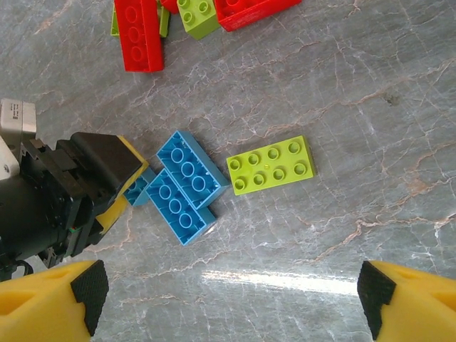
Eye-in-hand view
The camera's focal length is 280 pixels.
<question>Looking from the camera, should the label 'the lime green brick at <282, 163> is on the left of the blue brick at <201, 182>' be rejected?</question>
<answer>Yes</answer>
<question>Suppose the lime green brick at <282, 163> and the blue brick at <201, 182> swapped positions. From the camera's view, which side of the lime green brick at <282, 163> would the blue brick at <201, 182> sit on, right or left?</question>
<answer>Right</answer>
